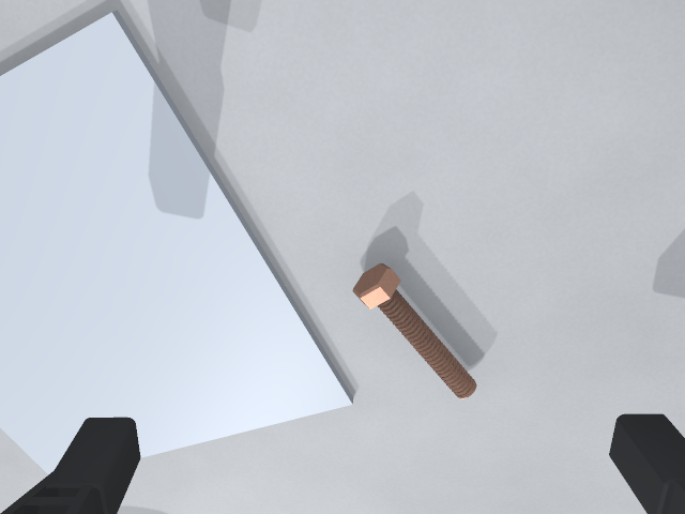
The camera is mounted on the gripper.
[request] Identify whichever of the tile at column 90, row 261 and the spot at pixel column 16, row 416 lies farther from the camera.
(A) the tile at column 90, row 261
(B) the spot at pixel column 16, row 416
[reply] (B) the spot at pixel column 16, row 416
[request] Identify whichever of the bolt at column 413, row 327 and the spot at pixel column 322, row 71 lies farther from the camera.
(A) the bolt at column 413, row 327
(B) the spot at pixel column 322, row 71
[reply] (A) the bolt at column 413, row 327
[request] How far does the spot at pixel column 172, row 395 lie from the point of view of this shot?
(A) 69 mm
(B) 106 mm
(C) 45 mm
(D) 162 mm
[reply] (D) 162 mm
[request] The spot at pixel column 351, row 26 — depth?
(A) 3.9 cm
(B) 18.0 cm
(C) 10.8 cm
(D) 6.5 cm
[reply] (C) 10.8 cm
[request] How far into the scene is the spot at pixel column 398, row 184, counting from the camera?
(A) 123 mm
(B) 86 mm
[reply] (A) 123 mm
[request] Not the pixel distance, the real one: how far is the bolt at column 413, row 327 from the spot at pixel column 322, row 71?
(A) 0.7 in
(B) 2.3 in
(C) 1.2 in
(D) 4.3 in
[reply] (B) 2.3 in
